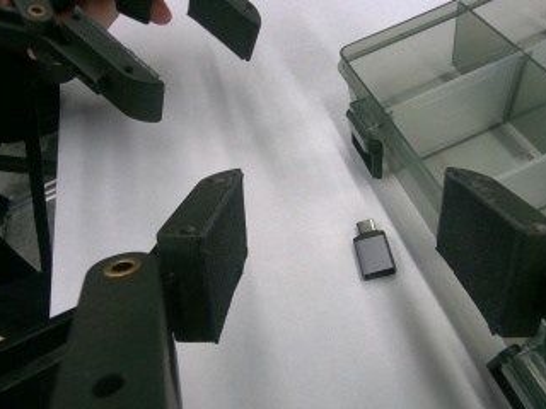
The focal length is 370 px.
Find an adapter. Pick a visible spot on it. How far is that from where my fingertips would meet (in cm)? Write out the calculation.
Where the fingertips would meet: pixel (346, 225), depth ≈ 11.2 cm
Adapter: pixel (374, 254), depth ≈ 15.5 cm
Forward = object depth - fingertip depth = 15.5 - 11.2 = 4.3 cm
Right of the fingertips ≈ 1.5 cm
Down from the fingertips ≈ 1.5 cm
Distance = √(forward² + right² + down²) = √(4.3² + 1.5² + 1.5²) = 4.8 cm
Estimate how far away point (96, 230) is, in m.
0.21
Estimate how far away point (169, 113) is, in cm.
24.8
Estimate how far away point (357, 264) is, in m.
0.16
